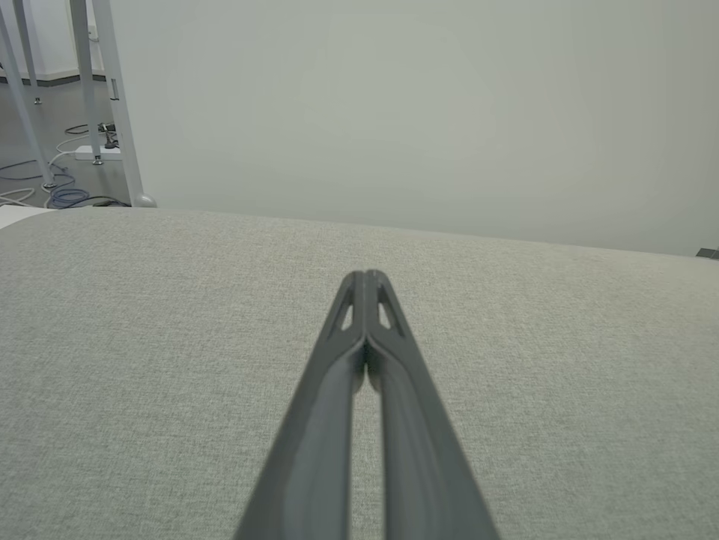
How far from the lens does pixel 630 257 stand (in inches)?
19.99

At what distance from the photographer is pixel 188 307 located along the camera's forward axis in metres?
0.297

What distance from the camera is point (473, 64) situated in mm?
558

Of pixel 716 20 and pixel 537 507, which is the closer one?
pixel 537 507

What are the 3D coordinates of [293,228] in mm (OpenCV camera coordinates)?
(-79, -51, 441)

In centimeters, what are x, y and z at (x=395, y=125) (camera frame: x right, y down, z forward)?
(6.2, -24.7, 61.6)

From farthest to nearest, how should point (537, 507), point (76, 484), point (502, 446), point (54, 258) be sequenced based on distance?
point (54, 258)
point (502, 446)
point (537, 507)
point (76, 484)

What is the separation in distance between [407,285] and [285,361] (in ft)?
0.475

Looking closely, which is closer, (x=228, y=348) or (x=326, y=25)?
(x=228, y=348)

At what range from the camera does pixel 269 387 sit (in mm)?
247

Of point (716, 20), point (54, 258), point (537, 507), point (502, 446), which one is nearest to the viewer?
point (537, 507)

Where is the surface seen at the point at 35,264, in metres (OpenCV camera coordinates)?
(-0.305, -0.005, 0.328)

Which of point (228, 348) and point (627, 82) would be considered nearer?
point (228, 348)

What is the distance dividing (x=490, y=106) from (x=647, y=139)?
284 millimetres

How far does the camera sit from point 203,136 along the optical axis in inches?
25.10

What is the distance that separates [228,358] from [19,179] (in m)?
1.575

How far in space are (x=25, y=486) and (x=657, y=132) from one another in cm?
87.6

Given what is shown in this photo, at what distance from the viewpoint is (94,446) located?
20.3 cm

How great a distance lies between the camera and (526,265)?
0.430m

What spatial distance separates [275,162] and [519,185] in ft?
1.469

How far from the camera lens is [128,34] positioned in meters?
0.546

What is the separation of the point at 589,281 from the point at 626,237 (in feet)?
1.391

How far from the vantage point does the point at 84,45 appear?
115.6 centimetres
